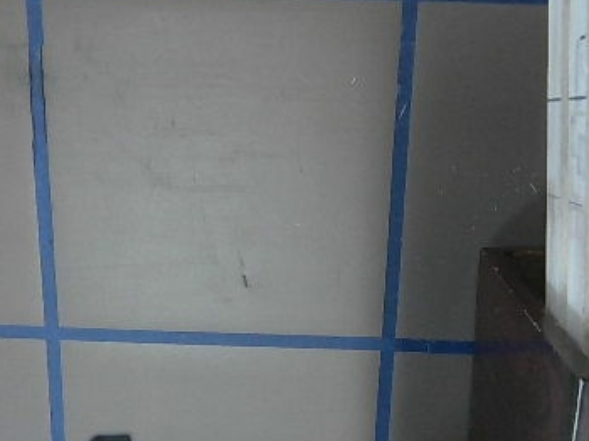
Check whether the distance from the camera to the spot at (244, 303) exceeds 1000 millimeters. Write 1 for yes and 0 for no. 0
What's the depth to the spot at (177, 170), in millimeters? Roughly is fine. 528
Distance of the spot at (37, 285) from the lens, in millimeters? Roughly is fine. 551
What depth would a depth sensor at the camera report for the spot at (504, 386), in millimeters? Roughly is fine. 456
